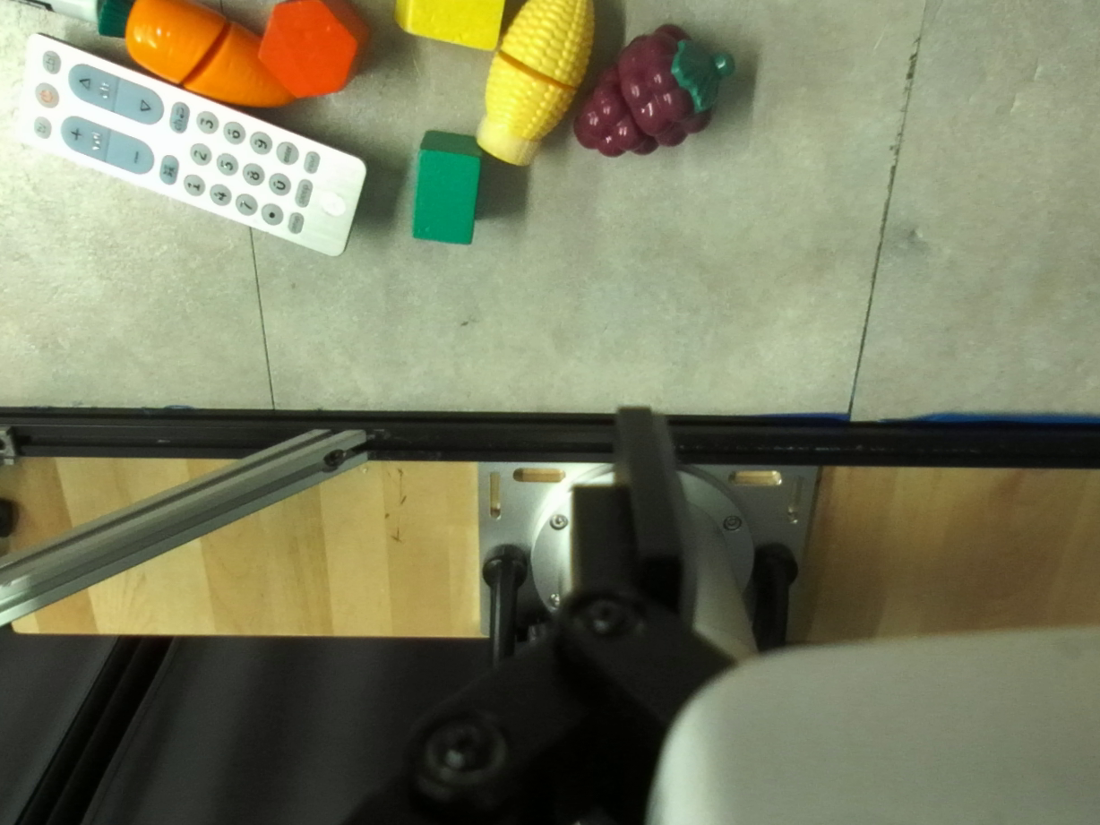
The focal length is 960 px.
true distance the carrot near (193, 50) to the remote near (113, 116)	0.052 meters.
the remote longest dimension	0.151 meters.
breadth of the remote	0.048 meters.
